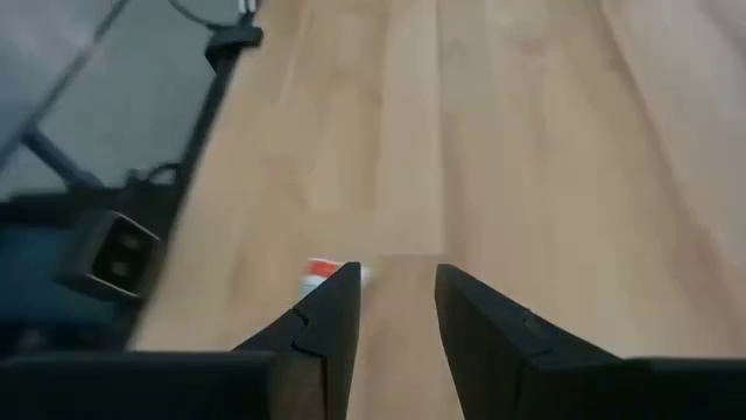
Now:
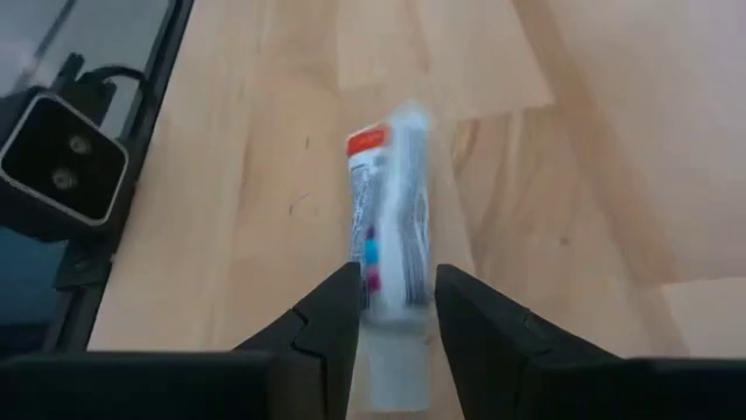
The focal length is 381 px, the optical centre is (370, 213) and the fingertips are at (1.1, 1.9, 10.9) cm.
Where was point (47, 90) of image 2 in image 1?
[117, 211]
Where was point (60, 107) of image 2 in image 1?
[124, 221]
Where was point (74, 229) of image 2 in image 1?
[119, 297]
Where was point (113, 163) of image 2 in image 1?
[151, 250]
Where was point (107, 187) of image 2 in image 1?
[144, 261]
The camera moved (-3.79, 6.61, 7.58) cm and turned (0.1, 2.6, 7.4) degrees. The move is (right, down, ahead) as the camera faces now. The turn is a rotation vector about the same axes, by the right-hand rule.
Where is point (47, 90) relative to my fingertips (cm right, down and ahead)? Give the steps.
Match in image 1: (117, 211)
Lens distortion: small
Without the rotation = (117, 211) rotated by (-0.1, -2.6, -7.4) degrees = (93, 246)
Disparity in y = 246 - 90 = 156 px
Pixels from centre = 246 - 213 = 33 px
Depth = (focal length · move down - pixels from centre · move ahead) / disparity = (381 · 6.61 - 33 · 7.58) / 156 = (2518.41 - 250.14) / 156 = 2268.27 / 156 = 14.5 cm
Right of the camera = (x - centre x) · depth / focal length = (47 - 370) · 14.5 / 381 = -12.3 cm
Down from the camera = (y - centre y) · depth / focal length = (90 - 213) · 14.5 / 381 = -4.7 cm
Offset = (right, down, depth) - fingertips = (-12.3, -4.7, 14.5) - (1.1, 1.9, 10.9) = (-13.4, -6.6, 3.6) cm
If I closed now, would that point be between the fingertips? no
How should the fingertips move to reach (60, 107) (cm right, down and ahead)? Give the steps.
Match in image 1: (124, 221)
Lens distortion: small
Without the rotation = (124, 221) rotated by (-0.1, -2.6, -7.4) degrees = (102, 256)
Disparity in y = 256 - 107 = 149 px
Pixels from centre = 256 - 213 = 43 px
Depth = (focal length · move down - pixels from centre · move ahead) / disparity = (381 · 6.61 - 43 · 7.58) / 149 = (2518.41 - 325.94) / 149 = 2192.47 / 149 = 14.7 cm
Right of the camera = (x - centre x) · depth / focal length = (60 - 370) · 14.7 / 381 = -12.0 cm
Down from the camera = (y - centre y) · depth / focal length = (107 - 213) · 14.7 / 381 = -4.1 cm
Offset = (right, down, depth) - fingertips = (-12.0, -4.1, 14.7) - (1.1, 1.9, 10.9) = (-13.1, -6.0, 3.8) cm
If I closed now, would that point be between the fingertips? no
